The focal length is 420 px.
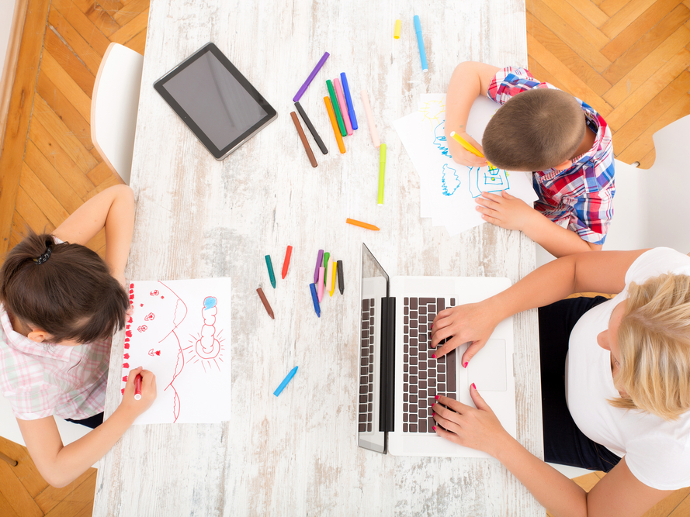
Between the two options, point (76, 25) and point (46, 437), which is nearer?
point (46, 437)

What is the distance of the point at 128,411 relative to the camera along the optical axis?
0.86 meters

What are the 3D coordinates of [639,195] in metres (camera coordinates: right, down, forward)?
(0.83, -0.18, 1.20)

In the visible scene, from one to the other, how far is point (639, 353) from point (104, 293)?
3.18ft

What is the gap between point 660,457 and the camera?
0.73 metres

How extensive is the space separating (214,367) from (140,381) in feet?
0.48

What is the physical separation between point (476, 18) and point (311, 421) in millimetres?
1036

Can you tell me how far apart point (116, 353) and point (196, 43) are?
78 cm

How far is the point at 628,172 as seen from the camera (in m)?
1.22

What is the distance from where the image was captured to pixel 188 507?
85 centimetres

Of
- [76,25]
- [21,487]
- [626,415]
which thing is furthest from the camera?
[76,25]

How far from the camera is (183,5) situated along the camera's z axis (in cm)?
109

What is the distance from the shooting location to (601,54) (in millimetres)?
1853

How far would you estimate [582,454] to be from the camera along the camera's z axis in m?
1.00

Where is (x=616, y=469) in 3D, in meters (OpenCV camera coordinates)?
(0.52, 0.40, 0.81)

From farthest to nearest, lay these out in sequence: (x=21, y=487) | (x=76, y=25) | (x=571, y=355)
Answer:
(x=76, y=25) → (x=21, y=487) → (x=571, y=355)

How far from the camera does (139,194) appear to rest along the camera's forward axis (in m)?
1.00

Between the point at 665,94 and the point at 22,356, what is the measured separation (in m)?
2.41

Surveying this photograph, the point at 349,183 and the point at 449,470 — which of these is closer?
the point at 449,470

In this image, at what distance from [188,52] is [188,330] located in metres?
0.69

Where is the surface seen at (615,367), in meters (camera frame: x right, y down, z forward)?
(0.55, 0.22, 0.86)

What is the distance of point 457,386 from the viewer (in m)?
0.87

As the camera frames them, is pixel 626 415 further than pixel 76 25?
No
